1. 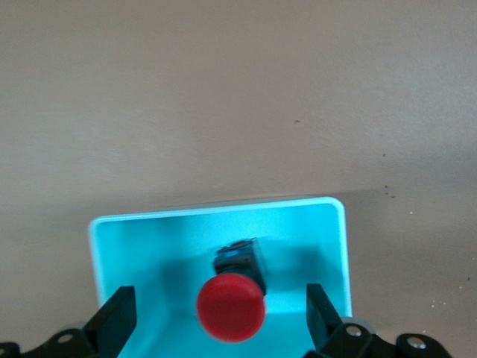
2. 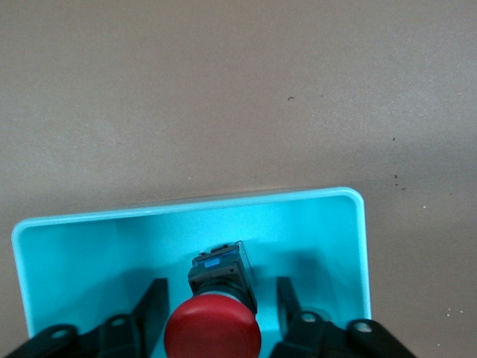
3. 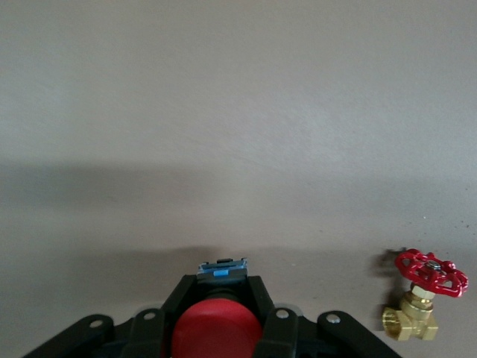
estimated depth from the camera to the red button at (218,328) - 4.5 in
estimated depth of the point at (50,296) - 8.4 in
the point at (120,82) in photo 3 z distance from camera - 8.1 in
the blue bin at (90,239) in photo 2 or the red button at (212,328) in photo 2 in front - the red button
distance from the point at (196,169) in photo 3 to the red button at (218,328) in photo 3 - 5.1 in
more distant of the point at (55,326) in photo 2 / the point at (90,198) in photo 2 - the point at (90,198) in photo 2
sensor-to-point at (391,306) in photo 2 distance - 7.3 in
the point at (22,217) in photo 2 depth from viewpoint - 7.4 in
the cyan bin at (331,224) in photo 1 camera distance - 6.7 in
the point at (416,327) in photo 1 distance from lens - 8.6 in
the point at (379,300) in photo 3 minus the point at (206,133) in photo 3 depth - 1.4 in
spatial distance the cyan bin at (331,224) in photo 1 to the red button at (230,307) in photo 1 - 2.9 in
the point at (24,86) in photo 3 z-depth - 7.8 in
